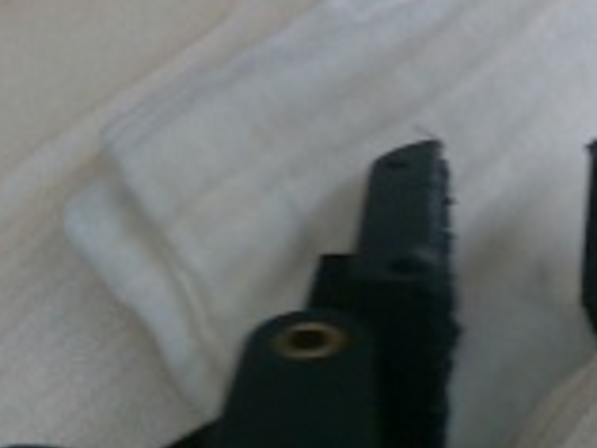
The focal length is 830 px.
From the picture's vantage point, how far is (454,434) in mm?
115

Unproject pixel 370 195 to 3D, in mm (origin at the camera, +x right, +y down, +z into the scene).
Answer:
(8, -3, 89)

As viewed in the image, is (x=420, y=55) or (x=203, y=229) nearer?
(x=203, y=229)

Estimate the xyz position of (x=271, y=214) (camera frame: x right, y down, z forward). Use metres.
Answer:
(-0.003, -0.001, 0.108)

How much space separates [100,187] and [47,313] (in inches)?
0.78

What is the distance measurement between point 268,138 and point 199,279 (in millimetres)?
23

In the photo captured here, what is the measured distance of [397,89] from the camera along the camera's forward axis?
0.122m

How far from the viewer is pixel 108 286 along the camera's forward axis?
4.84 inches

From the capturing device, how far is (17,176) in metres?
0.135

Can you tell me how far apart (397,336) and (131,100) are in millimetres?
78

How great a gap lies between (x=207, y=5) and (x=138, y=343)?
0.199 ft

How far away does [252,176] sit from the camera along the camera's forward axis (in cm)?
11.1

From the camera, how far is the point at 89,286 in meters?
0.126

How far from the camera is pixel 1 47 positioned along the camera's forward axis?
144 millimetres

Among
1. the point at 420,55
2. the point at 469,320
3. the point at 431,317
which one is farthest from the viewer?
the point at 420,55

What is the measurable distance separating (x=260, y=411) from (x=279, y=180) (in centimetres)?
5.1

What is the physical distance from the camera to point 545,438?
11.4 cm

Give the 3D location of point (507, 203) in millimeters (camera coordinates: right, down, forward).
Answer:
(29, -3, 111)

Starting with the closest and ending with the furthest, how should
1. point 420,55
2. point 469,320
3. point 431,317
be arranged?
1. point 431,317
2. point 469,320
3. point 420,55

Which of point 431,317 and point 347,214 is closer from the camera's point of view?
point 431,317

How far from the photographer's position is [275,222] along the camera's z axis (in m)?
0.107

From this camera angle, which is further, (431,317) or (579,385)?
(579,385)

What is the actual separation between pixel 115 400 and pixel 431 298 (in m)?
0.060
